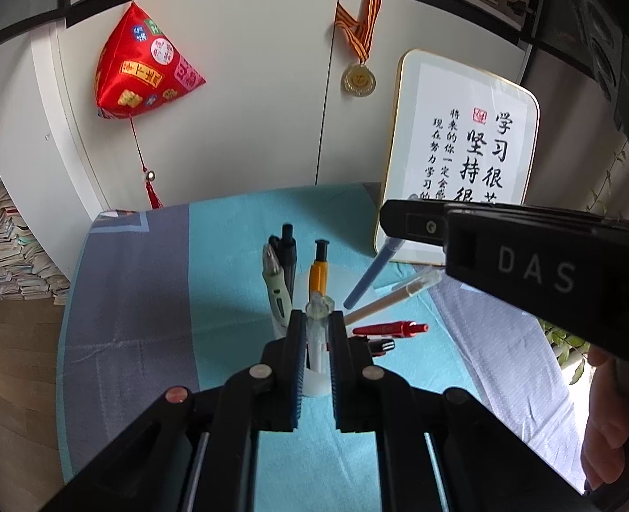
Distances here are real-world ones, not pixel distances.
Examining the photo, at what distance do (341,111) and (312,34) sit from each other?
0.585 ft

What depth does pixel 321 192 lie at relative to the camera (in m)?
0.38

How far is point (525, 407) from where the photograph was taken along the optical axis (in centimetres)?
20.0

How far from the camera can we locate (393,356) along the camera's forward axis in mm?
242

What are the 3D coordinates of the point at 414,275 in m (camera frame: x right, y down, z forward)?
(0.114, 0.023, 0.297)

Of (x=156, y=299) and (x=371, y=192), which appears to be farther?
(x=371, y=192)

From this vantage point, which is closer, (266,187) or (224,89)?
(224,89)

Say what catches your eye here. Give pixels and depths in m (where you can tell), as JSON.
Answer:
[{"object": "red hanging ornament", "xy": [143, 69], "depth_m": 0.247}, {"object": "tan pen", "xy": [390, 301], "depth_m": 0.153}, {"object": "clear-capped white pen", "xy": [317, 316]}, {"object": "translucent pen cup", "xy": [316, 378]}, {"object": "black pen", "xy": [381, 346], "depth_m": 0.134}, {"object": "medal", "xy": [359, 80], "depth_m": 0.440}]

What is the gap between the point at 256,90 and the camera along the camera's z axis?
42.7cm

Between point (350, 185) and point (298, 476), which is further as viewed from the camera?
point (350, 185)

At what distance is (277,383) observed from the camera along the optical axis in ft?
0.26

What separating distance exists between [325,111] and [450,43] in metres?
0.33

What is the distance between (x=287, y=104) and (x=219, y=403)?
0.52 meters

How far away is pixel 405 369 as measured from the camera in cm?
23.4

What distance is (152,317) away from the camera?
240 millimetres

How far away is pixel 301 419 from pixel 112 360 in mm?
193

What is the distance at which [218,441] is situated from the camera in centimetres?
5.1

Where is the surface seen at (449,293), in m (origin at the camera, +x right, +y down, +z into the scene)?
(0.157, 0.045, 0.289)
